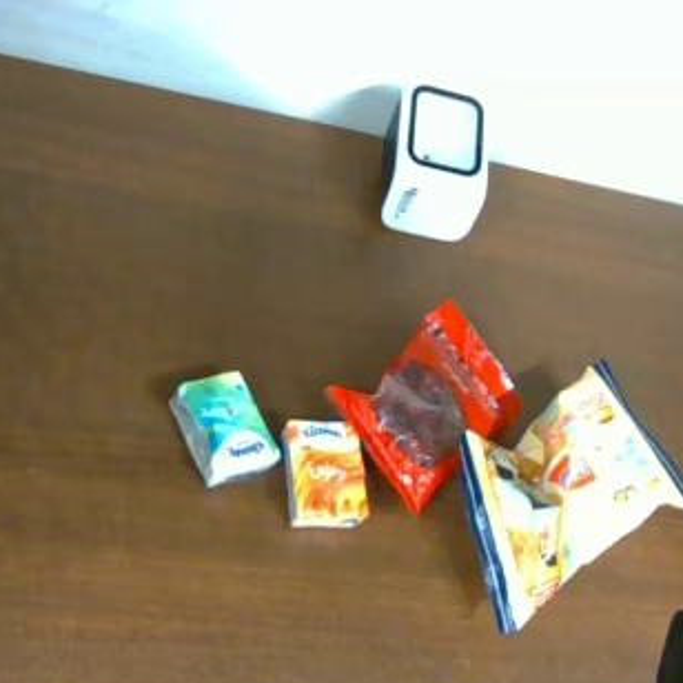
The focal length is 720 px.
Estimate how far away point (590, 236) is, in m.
0.764
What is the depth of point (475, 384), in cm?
57.6
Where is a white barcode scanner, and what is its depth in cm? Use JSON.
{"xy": [435, 156], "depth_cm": 65.4}
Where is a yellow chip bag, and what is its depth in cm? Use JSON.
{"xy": [564, 491], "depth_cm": 52.3}
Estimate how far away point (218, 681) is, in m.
0.441
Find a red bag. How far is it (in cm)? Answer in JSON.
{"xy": [446, 395], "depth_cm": 56.1}
